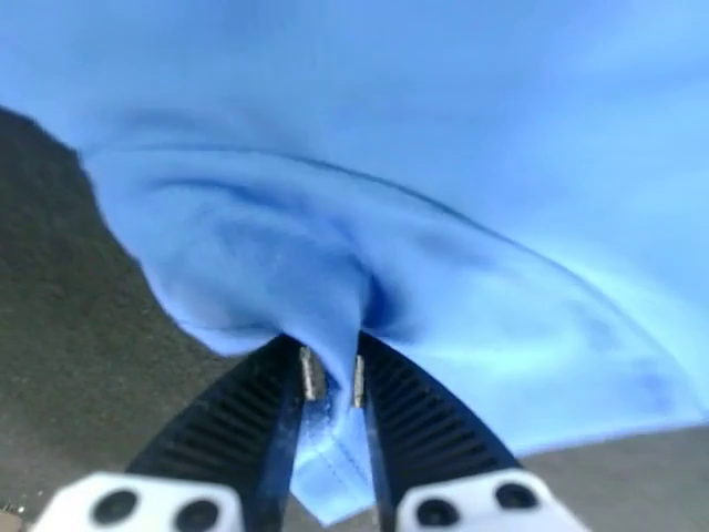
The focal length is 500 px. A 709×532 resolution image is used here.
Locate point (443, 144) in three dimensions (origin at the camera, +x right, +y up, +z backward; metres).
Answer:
(0.021, 0.025, -0.111)

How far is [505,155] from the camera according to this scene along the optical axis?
11.1 cm

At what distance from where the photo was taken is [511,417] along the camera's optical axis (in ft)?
0.488

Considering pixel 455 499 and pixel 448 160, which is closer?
pixel 455 499

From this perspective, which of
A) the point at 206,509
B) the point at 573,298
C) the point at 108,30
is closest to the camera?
the point at 206,509

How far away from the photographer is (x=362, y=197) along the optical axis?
119mm

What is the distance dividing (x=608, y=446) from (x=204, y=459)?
0.420 feet

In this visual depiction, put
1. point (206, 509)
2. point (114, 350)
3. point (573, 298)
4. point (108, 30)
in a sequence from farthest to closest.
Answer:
1. point (114, 350)
2. point (573, 298)
3. point (108, 30)
4. point (206, 509)

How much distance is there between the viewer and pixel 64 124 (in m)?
0.116

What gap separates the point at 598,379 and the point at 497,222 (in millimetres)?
56

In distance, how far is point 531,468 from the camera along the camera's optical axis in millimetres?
166

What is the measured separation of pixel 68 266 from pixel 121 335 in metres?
0.027

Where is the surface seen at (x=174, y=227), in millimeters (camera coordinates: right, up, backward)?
(-44, 8, -127)

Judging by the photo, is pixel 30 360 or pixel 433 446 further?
pixel 30 360

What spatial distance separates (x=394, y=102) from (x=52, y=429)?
0.178 meters

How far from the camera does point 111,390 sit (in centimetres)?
17.4

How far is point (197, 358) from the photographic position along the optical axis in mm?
159

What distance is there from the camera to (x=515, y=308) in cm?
13.0

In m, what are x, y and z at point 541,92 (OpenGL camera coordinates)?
(0.039, 0.034, -0.102)

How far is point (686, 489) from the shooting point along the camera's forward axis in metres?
0.163

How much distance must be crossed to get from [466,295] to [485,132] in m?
0.042

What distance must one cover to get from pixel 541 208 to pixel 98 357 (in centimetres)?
14.2

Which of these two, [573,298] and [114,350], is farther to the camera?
[114,350]
